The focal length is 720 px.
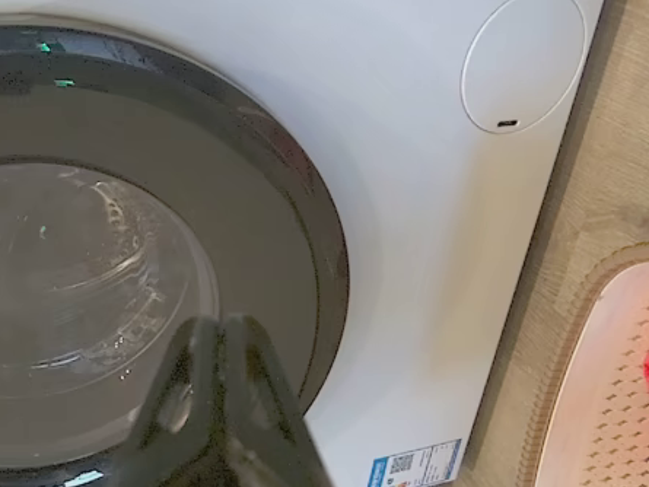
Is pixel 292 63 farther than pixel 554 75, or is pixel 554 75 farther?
pixel 554 75

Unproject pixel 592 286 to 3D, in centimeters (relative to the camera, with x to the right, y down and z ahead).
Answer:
(16.1, 2.6, 47.1)

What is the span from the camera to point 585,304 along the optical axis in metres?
0.483

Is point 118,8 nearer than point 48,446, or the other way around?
point 118,8

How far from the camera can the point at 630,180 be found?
62.8 centimetres

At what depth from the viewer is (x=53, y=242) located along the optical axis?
20.88 inches

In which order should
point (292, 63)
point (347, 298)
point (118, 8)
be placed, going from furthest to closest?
point (347, 298), point (292, 63), point (118, 8)

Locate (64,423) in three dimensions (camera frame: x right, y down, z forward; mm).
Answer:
(-232, 162, 623)

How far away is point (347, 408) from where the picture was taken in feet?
2.366

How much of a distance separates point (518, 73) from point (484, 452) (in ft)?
1.515

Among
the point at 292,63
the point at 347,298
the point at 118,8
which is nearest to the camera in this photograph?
the point at 118,8

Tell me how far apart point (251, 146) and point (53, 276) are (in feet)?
0.650

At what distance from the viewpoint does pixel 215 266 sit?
1.809ft

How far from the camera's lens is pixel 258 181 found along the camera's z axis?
0.504 meters

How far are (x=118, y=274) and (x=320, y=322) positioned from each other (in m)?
0.168

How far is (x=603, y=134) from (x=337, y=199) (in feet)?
0.794

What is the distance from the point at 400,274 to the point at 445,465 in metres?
0.294

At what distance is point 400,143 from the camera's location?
0.580 metres

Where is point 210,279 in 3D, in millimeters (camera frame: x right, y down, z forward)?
(-91, 28, 568)

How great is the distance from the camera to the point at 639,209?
62.4 cm

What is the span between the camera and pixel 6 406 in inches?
23.39

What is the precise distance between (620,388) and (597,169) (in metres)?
0.214
